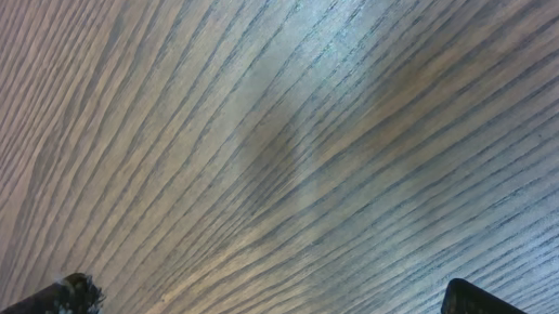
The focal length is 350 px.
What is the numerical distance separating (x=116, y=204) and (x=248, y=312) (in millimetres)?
103

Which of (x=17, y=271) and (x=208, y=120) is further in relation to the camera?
(x=17, y=271)

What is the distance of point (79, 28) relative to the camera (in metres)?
0.181

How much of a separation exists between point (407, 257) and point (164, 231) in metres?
0.136

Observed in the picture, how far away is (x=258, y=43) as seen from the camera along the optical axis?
0.519 ft

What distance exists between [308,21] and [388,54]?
0.036 meters

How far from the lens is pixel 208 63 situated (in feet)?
0.549

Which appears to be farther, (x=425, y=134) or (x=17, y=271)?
(x=17, y=271)

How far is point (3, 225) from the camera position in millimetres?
248

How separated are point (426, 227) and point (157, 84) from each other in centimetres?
14.8

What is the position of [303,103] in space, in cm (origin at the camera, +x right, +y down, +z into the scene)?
(1.1, -2.4, 16.0)

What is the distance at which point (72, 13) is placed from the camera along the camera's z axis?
0.590ft

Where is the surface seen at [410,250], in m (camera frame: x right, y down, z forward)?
(0.063, 0.045, 0.168)

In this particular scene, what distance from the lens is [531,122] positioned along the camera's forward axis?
138mm

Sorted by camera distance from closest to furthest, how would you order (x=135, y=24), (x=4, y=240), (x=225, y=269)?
(x=135, y=24), (x=225, y=269), (x=4, y=240)

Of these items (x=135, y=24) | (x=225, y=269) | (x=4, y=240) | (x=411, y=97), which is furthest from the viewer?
(x=4, y=240)

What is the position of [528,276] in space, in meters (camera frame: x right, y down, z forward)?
(0.111, 0.054, 0.156)

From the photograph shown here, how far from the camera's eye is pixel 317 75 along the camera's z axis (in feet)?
0.509

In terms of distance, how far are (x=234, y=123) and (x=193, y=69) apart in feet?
0.107

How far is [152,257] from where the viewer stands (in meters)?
0.216

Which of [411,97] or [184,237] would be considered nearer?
[411,97]

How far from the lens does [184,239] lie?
0.671 ft

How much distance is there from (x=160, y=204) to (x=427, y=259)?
14.5 centimetres
